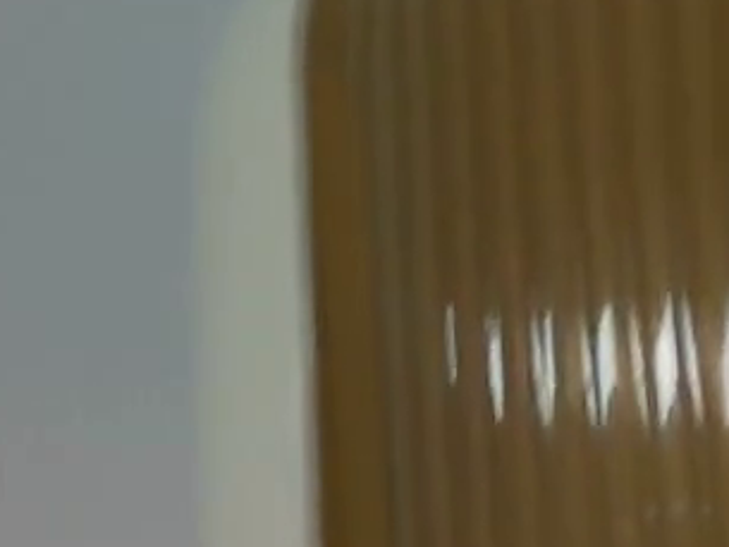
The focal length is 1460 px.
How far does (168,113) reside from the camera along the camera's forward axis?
0.592 meters

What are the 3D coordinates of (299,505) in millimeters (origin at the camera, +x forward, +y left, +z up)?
(605, 27, -96)

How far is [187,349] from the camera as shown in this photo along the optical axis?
0.583 m

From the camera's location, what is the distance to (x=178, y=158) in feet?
1.943

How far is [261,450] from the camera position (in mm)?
598

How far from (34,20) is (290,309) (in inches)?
6.14

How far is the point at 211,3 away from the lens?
61.2 cm

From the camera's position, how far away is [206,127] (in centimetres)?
60.2

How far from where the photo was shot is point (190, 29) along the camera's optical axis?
23.75 inches

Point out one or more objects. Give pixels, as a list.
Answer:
- lid (711, 345)

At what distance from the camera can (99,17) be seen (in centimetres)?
57.8

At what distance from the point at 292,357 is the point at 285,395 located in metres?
0.017

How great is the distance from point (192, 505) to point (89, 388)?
6.4 cm

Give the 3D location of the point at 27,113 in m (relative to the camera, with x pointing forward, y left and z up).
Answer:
(0.554, 0.127, 0.060)
